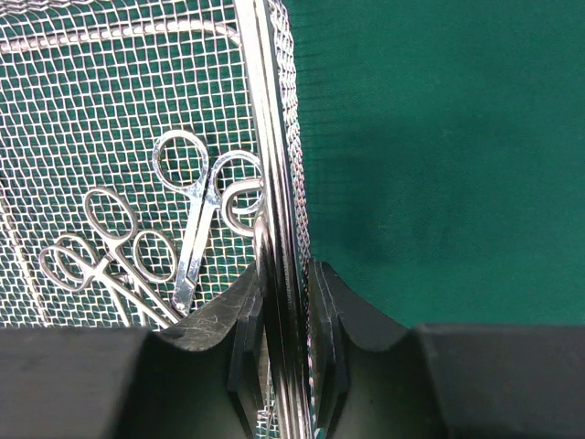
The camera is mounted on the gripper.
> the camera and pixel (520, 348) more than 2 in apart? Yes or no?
No.
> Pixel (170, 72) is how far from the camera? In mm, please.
154
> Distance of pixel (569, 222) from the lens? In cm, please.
14.3
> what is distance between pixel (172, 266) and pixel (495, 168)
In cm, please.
15.7
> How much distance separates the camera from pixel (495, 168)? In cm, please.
14.0
